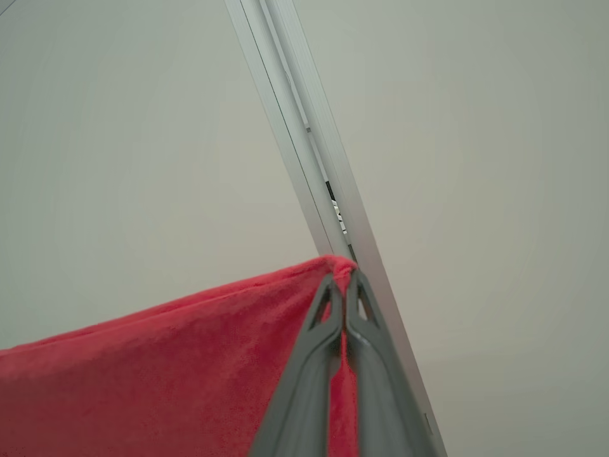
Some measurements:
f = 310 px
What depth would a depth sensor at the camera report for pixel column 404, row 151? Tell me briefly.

Estimated at 35.0cm.

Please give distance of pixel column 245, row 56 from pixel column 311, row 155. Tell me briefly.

Approximately 14.8cm.

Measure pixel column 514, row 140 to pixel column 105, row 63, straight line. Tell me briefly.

Around 54.2cm.

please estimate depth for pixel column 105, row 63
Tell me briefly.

Roughly 46.9cm from the viewpoint.

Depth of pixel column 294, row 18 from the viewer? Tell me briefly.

I'd estimate 37.7cm.

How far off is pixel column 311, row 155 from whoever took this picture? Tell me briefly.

That's 39.4cm.

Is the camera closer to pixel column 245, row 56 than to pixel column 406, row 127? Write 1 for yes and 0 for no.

0

